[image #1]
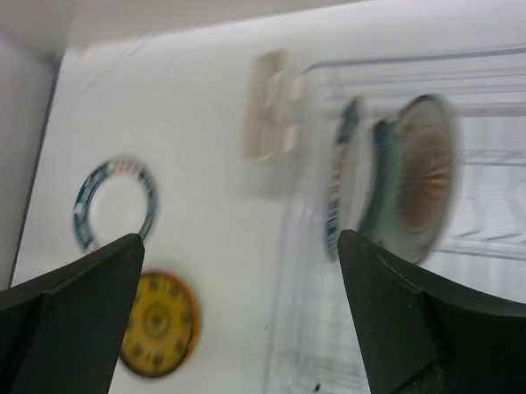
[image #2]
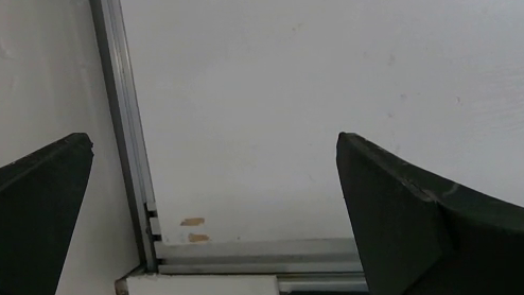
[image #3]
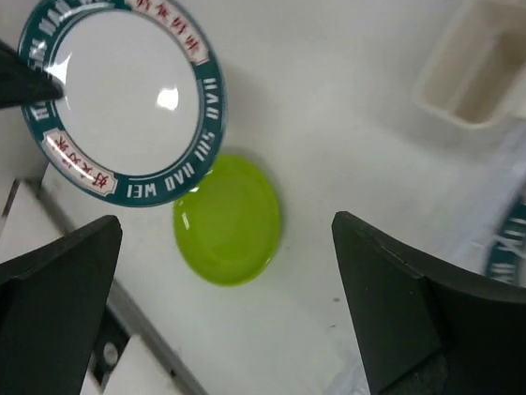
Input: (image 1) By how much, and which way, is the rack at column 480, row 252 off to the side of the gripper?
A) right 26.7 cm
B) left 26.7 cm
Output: A)
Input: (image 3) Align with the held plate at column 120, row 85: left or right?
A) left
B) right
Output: A)
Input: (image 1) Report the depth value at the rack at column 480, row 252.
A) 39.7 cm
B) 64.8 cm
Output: A)
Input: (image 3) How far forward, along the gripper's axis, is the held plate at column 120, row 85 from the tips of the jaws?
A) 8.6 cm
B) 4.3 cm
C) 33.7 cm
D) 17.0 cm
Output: D)
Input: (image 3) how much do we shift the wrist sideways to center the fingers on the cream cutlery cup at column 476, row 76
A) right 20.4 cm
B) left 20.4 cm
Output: A)
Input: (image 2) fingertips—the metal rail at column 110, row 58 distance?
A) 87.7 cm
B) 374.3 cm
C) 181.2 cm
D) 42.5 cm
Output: D)
